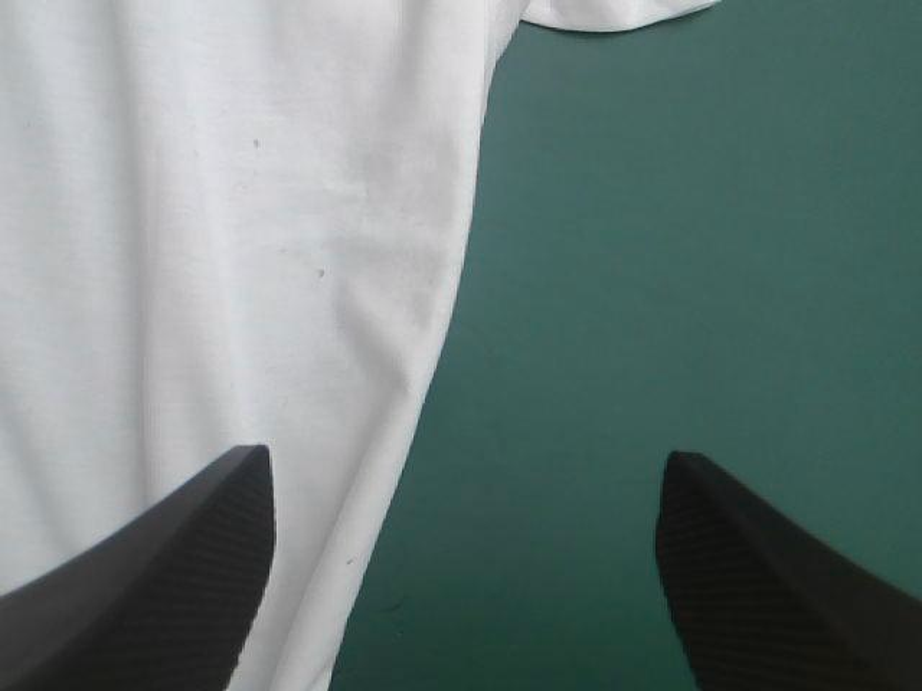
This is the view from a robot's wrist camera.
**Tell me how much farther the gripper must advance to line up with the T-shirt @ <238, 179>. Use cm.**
Still 16.7 centimetres.

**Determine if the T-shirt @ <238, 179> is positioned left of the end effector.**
Yes

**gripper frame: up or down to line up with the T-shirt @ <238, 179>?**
Move up.

